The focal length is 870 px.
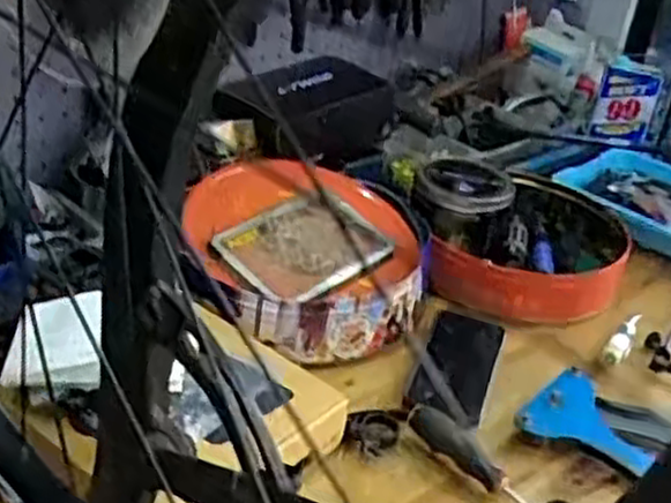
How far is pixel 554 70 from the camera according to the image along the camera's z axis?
1.493m

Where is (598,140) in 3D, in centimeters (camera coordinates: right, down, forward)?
(41.2, -17.5, 137.8)

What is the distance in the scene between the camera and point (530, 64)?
4.888 ft

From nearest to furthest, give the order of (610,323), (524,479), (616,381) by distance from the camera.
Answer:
(524,479) → (616,381) → (610,323)

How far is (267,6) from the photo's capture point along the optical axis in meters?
1.125

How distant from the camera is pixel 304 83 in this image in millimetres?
1190

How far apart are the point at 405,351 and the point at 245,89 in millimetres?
436

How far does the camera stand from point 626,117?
140.9cm

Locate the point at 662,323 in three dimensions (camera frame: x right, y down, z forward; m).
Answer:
(0.389, 0.086, 1.050)

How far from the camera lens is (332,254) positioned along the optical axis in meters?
0.964

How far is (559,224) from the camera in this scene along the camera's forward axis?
116.3 centimetres

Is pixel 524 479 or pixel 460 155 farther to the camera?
pixel 460 155

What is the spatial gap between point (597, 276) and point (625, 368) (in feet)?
0.467

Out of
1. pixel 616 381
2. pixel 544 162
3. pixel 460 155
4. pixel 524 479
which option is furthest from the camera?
pixel 544 162

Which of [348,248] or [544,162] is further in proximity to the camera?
[544,162]

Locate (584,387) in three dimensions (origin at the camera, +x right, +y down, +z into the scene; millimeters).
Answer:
(251, 137, 886)

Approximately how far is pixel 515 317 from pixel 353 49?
503 millimetres

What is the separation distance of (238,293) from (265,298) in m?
0.029

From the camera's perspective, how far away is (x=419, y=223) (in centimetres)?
105.8

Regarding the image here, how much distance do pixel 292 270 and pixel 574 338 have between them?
0.342 m

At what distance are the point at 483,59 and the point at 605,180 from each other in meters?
0.292

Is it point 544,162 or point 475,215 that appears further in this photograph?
point 544,162

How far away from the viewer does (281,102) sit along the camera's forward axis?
1190 mm
